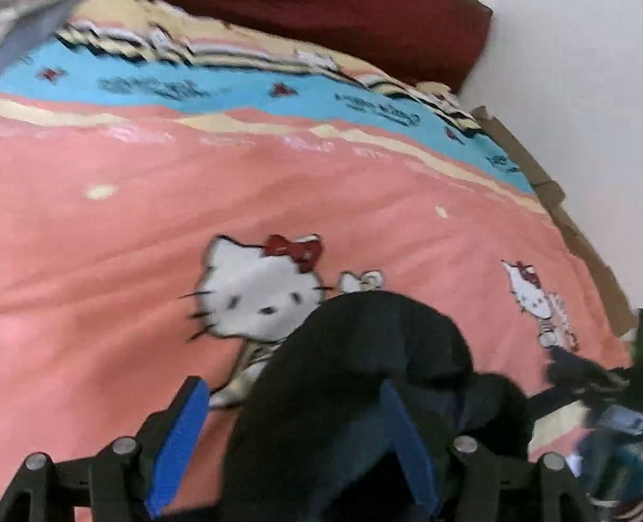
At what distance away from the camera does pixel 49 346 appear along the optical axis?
17.8 centimetres

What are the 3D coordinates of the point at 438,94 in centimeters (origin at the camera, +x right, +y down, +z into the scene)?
(45.9, -65.4, 109.4)

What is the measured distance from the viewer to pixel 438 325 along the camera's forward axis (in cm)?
24.2

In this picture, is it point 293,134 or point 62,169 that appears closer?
point 62,169

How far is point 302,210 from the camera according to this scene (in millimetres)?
403

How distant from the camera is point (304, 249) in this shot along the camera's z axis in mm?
360

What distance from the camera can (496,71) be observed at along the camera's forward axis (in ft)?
3.488

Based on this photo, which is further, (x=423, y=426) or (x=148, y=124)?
(x=148, y=124)

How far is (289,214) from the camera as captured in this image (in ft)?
1.273

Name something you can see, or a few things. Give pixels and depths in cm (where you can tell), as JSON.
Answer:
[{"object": "dark navy puffer jacket", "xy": [368, 378]}, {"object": "pink Hello Kitty bedspread", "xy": [87, 267], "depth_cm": 23.6}]

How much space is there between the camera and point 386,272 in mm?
400

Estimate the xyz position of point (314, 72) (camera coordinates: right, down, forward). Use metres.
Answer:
(-0.010, -0.506, 0.768)

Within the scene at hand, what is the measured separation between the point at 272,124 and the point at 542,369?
1.985 ft

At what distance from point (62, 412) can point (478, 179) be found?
0.916 m

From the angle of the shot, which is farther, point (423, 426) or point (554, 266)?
point (554, 266)

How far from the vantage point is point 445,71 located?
113.9 centimetres

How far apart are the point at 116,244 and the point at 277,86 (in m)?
0.525

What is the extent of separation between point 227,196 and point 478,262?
42.3 centimetres
